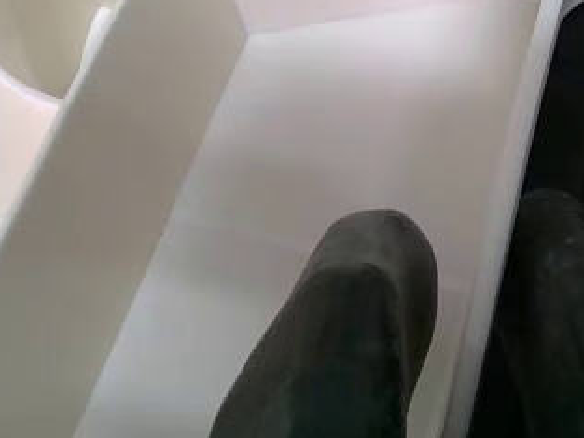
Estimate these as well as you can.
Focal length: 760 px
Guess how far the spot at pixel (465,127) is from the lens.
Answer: 138 millimeters.
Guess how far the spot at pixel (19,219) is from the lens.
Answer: 116 millimeters.
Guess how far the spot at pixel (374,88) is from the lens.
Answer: 150 millimeters.
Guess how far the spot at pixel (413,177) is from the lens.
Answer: 138 millimeters.
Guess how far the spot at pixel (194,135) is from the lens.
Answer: 154 millimeters.
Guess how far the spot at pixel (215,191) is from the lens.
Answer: 149 millimeters.
